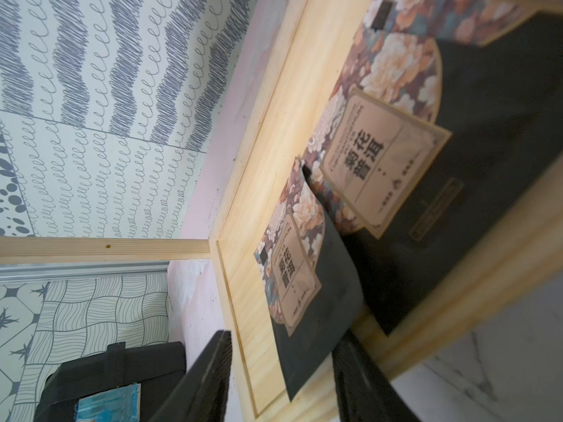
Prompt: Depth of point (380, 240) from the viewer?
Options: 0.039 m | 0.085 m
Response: 0.085 m

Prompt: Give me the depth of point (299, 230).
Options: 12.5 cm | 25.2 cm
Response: 12.5 cm

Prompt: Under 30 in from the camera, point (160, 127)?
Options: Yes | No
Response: Yes

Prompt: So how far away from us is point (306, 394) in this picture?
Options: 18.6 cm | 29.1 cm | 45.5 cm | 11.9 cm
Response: 11.9 cm

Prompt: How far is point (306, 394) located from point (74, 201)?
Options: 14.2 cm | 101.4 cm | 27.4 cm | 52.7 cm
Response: 52.7 cm

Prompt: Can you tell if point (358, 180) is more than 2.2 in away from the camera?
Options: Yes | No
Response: Yes

